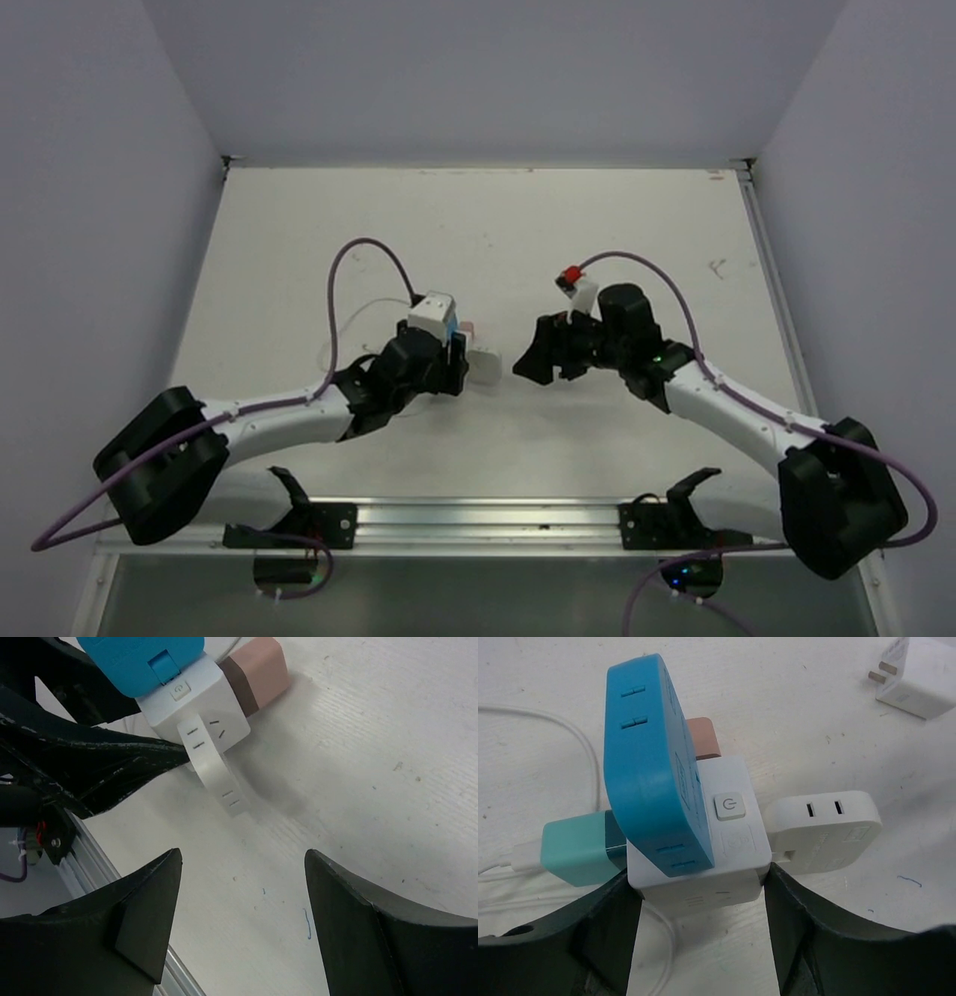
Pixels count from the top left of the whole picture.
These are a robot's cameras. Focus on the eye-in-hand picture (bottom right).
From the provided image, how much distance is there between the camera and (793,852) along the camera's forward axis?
0.475ft

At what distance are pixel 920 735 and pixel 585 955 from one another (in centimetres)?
30.3

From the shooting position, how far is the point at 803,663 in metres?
0.25

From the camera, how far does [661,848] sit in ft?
0.29

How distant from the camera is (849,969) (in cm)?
5.2

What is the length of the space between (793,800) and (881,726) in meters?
0.18

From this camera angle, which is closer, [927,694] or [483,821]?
[483,821]

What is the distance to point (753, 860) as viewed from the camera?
0.379ft

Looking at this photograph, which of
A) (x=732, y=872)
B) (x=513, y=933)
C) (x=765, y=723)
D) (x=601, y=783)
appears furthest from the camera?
(x=765, y=723)

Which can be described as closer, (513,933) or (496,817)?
(513,933)

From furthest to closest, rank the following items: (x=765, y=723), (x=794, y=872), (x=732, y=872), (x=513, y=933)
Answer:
(x=765, y=723) → (x=794, y=872) → (x=732, y=872) → (x=513, y=933)

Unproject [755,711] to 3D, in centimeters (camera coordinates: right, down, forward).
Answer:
(2.7, -8.5, 23.1)

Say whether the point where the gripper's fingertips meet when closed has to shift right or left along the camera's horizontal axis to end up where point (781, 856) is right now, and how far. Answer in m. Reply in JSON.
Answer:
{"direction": "right", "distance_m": 0.038}

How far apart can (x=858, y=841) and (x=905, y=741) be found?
0.560ft

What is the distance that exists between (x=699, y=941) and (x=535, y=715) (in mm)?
192

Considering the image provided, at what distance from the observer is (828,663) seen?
25.1 cm

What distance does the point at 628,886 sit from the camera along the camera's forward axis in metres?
0.12

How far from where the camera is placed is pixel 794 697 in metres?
0.24

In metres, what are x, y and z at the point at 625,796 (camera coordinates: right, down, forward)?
(-0.024, -0.006, 0.072)

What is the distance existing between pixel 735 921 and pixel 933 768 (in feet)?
0.72

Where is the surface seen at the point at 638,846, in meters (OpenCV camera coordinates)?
(-0.024, 0.008, 0.083)

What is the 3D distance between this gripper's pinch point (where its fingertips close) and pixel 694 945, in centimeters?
7.9

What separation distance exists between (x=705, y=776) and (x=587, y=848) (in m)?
0.07

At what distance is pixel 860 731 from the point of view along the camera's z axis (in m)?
0.25

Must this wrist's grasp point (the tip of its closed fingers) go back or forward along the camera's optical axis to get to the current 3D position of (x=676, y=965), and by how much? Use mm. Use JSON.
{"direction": "forward", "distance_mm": 45}

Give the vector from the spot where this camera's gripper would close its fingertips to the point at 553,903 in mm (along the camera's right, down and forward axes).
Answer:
(-99, 30, 36)

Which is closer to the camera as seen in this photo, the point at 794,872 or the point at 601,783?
the point at 794,872
